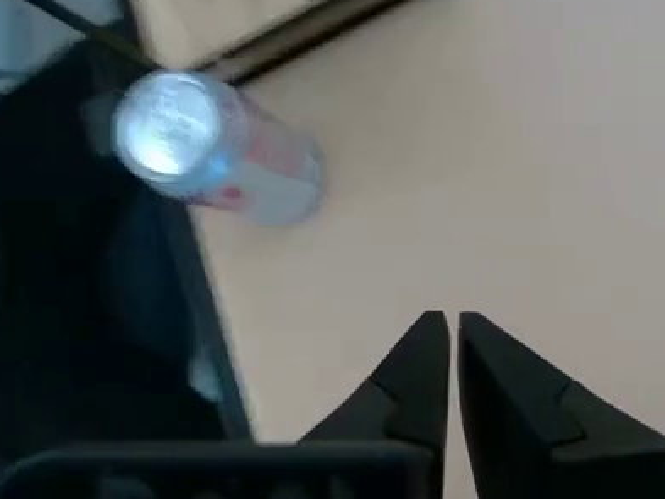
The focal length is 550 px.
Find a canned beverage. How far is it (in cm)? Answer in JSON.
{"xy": [203, 146], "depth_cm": 24.8}
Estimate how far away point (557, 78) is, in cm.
32.9
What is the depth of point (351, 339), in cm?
34.9
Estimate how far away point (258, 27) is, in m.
0.343
